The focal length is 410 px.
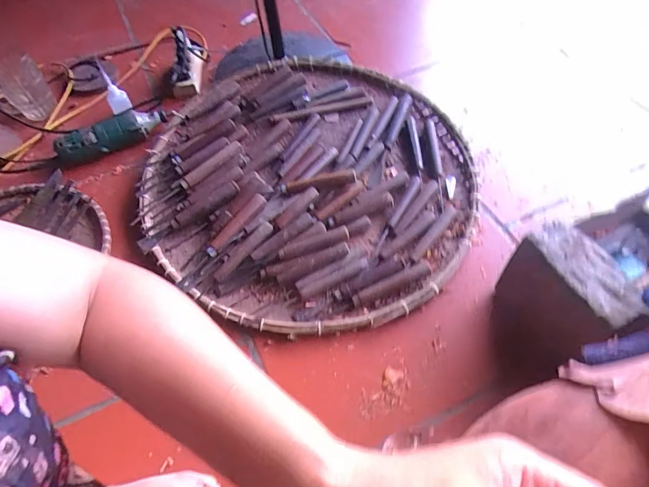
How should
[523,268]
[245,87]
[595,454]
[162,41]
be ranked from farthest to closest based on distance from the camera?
1. [162,41]
2. [245,87]
3. [523,268]
4. [595,454]

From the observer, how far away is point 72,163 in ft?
2.273

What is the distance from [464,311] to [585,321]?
14.3 cm

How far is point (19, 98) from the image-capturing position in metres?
0.725

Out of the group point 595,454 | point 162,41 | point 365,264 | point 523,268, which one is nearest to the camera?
point 595,454

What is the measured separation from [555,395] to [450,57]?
0.895 m

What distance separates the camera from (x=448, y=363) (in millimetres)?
514

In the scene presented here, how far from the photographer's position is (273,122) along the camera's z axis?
71.6cm

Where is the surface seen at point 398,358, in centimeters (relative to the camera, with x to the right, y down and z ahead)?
(9.3, 14.4, 51.4)

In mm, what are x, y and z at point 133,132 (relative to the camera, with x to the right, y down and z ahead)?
(-325, -190, 698)

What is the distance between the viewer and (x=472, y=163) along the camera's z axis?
2.134 ft

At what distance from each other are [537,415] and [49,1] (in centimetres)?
131.5

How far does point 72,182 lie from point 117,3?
55.3 centimetres

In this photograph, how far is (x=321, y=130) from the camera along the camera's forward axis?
2.330 feet

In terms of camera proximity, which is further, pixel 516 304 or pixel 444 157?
pixel 444 157

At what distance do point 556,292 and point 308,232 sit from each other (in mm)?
323

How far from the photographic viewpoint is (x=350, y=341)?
52.8cm

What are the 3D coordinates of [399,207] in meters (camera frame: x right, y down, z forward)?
(0.114, -0.055, 0.621)

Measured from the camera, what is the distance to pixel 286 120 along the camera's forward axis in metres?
0.702

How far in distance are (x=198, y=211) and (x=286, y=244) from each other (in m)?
0.145

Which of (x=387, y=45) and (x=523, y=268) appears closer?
(x=523, y=268)

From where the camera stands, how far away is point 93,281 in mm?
257
